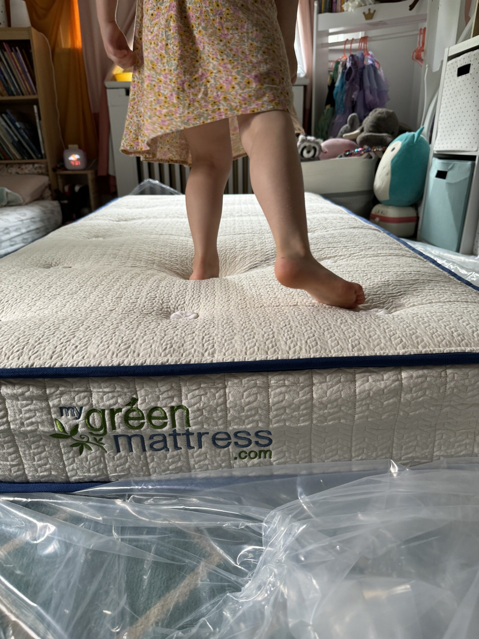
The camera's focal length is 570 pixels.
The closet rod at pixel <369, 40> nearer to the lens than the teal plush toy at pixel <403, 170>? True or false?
false
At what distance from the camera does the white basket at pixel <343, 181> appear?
276.7 centimeters
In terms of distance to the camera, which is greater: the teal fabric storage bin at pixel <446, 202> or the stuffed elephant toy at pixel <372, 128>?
the stuffed elephant toy
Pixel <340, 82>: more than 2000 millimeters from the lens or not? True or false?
true
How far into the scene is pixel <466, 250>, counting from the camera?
231.2 centimeters
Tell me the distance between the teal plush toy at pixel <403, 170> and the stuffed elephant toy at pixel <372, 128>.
41.1 centimeters
